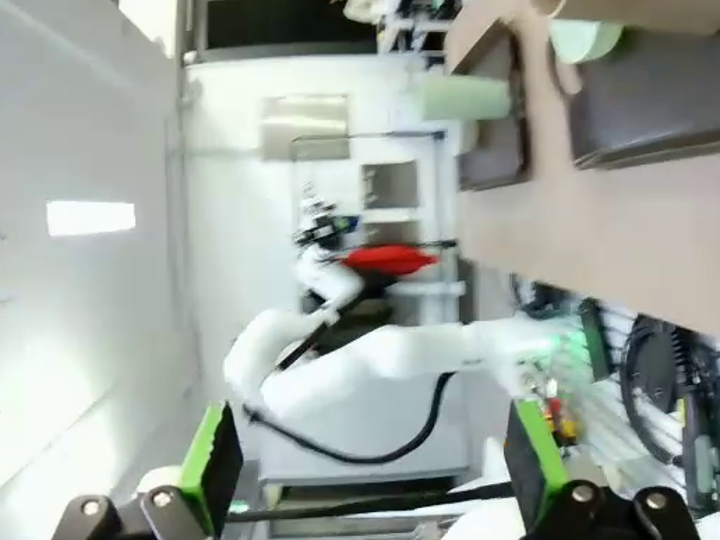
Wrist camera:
Prompt: Is the spot at pixel (589, 138) more in the foreground than the spot at pixel (90, 115)?
Response: yes

Prompt: Determine whether the spot at pixel (662, 476) or the spot at pixel (229, 101) is closer to the camera.
Response: the spot at pixel (662, 476)

Prompt: How far does the spot at pixel (74, 321) lie from the point of view of this shot? Say it as you would aloud.
Response: two hundred thirty-four centimetres

